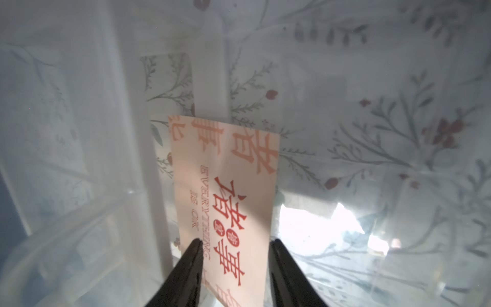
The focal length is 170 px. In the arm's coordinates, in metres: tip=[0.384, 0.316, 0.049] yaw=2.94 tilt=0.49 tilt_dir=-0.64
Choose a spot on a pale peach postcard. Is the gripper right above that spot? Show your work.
Pale peach postcard: at (208, 212)
Spot straight below the gripper: (244, 239)
Error right in the image ≈ -0.029 m
Error up in the image ≈ 0.005 m
Image right, in the arm's axes = (cos(yaw), sin(yaw)) = (cos(2.94), sin(2.94)) = (-0.980, 0.200)
Image up, in the arm's axes = (-sin(yaw), cos(yaw)) = (-0.200, -0.980)
Move = error right * image right + error up * image up = -0.029 * (-0.980, 0.200) + 0.005 * (-0.200, -0.980) = (0.027, -0.011) m
Target = tip + move = (0.384, 0.316) + (0.027, -0.011) = (0.411, 0.305) m
Length of the move = sqrt(0.027^2 + (-0.011)^2) = 0.029 m
Lined up (within 0.02 m)? 0.029 >= 0.02, so no
